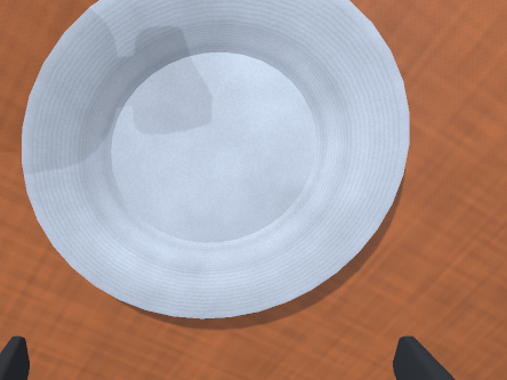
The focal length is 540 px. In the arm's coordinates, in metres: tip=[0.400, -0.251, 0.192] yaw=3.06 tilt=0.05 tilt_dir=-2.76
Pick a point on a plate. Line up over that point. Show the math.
Plate: pixel (215, 138)
Going straight down, the gripper lands at: (181, 152)
Offset right in the picture ≈ 0.014 m
Offset up in the picture ≈ 0.006 m
Picture right, in the arm's axes = (cos(yaw), sin(yaw)) = (cos(3.06), sin(3.06)) = (-0.997, 0.082)
Picture up, in the arm's axes = (-sin(yaw), cos(yaw)) = (-0.082, -0.997)
Move = offset right * picture right + offset up * picture up = 0.014 * (-0.997, 0.082) + 0.006 * (-0.082, -0.997) = (-0.014, -0.005) m
New position = tip + move = (0.400, -0.251) + (-0.014, -0.005) = (0.386, -0.256) m
Distance to move = sqrt((-0.014)^2 + (-0.005)^2) = 0.015 m
Already lined up (within 0.02 m)? 0.015 < 0.02, so yes
